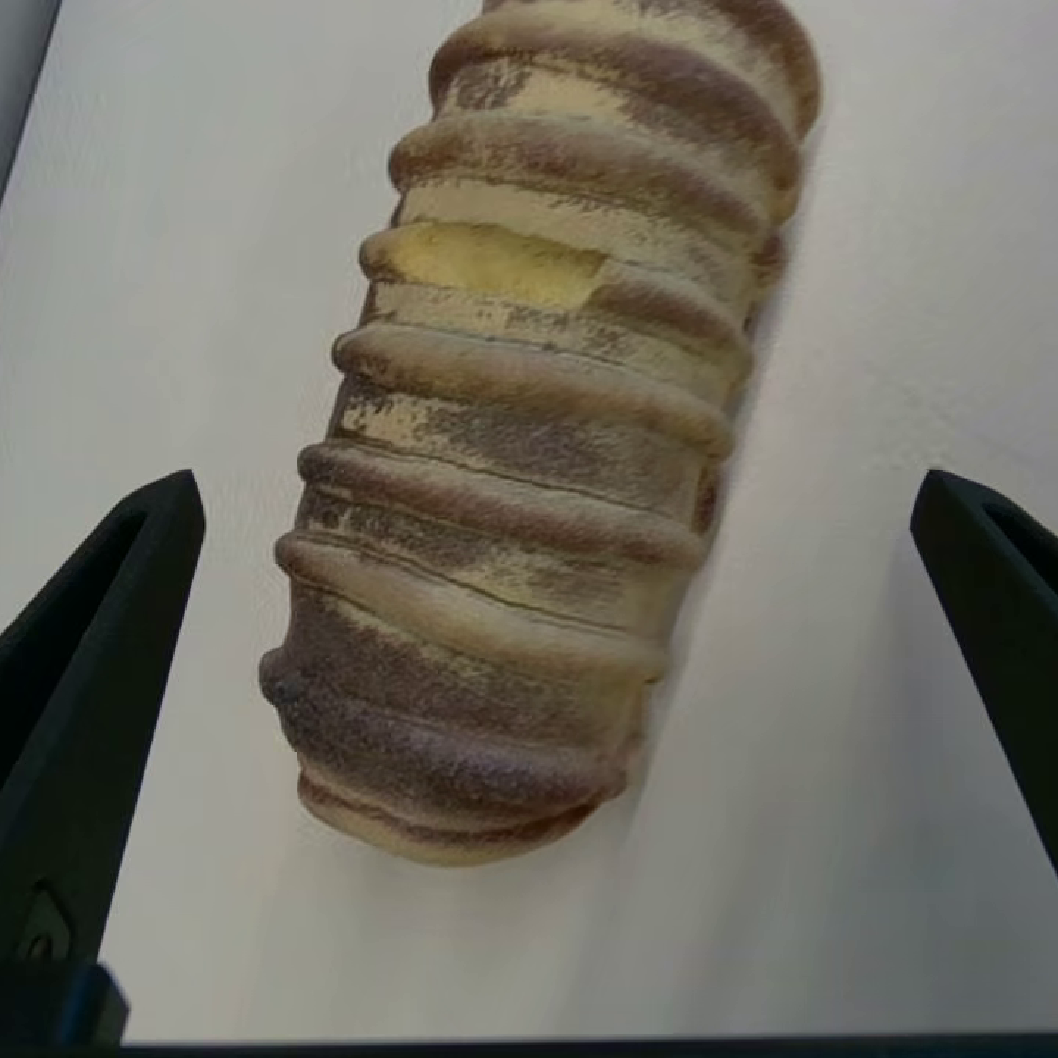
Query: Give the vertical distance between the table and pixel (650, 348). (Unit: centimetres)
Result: 3.6cm
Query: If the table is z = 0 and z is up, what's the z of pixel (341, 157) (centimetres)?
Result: 0.0cm
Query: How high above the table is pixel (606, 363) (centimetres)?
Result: 4.1cm
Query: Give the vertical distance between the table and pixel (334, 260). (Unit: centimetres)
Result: 0.0cm
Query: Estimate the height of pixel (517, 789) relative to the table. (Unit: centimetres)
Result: 4.0cm
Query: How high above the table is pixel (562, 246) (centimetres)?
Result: 4.1cm
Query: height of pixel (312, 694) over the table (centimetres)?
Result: 3.8cm
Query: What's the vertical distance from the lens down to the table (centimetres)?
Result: 17.6cm
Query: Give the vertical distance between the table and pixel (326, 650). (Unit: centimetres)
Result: 3.8cm
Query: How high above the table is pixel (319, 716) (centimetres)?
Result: 3.8cm
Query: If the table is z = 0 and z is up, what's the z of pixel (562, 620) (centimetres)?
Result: 3.9cm
